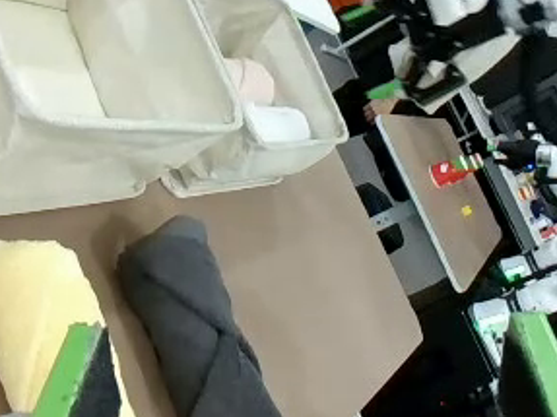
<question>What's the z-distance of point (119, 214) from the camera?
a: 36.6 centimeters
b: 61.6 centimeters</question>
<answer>b</answer>
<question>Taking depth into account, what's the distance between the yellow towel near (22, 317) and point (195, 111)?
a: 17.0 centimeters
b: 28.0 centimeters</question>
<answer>b</answer>
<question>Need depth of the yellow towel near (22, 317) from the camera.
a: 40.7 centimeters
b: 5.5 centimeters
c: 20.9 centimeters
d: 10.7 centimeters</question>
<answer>a</answer>
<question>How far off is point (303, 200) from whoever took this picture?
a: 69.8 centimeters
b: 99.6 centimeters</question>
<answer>b</answer>
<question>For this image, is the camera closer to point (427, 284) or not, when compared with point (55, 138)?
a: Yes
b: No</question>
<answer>b</answer>
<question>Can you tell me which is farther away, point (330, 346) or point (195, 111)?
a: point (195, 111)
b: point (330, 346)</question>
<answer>b</answer>
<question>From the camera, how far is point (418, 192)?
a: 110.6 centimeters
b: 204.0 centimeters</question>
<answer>b</answer>
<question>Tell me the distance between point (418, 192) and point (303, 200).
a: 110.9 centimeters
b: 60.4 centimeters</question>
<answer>a</answer>
